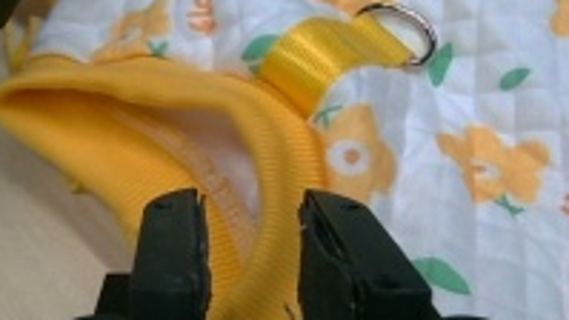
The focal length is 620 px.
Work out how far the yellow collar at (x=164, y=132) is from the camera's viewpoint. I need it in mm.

168

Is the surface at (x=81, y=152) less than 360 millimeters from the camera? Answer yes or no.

yes

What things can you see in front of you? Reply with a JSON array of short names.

["quilted floral fabric", "ribbed trim", "webbing strap loop", "metal ring", "black gripper fingers"]

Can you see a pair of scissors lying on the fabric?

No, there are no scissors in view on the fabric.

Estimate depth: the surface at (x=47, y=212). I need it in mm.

176

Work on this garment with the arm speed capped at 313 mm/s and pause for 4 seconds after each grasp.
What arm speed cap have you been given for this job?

The arm speed is capped at 313 mm/s.

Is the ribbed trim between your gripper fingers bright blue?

No, the ribbed trim is yellow-orange.

